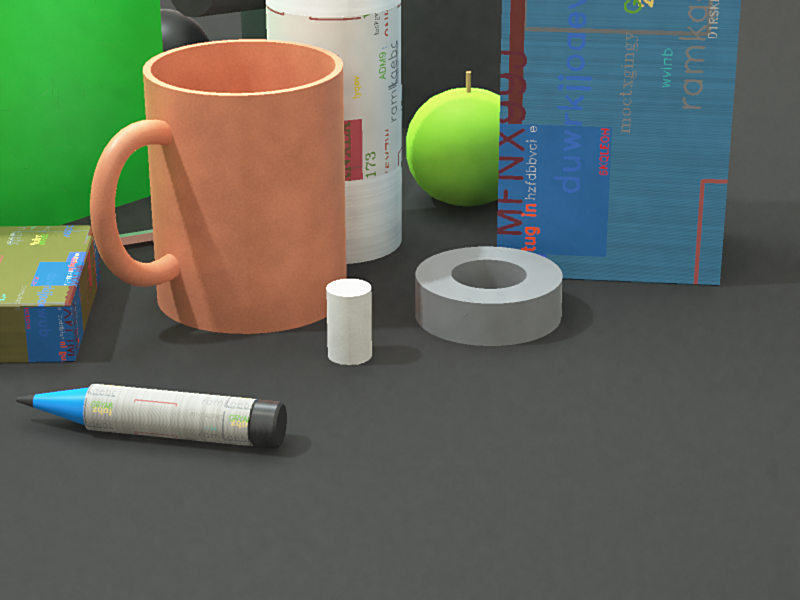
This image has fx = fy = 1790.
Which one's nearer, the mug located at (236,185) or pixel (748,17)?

Checking the mug located at (236,185) against pixel (748,17), the one with less depth is the mug located at (236,185).

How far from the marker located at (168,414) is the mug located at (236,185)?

The estimated distance from the marker located at (168,414) to the mug located at (236,185) is 11.3 centimeters.

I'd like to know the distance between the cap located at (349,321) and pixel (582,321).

The distance from the cap located at (349,321) to pixel (582,321) is 10.8 centimeters.

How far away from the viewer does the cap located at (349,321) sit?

The range from the camera to the cap located at (349,321) is 71.0 centimeters.

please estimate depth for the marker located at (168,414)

Measured from the camera, the marker located at (168,414) is 65.2 centimeters away.

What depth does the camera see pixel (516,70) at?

Pixel (516,70) has a depth from the camera of 76.2 centimeters.

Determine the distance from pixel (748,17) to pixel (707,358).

In the real scene, pixel (748,17) and pixel (707,358) are separated by 54.8 centimeters, point to point.

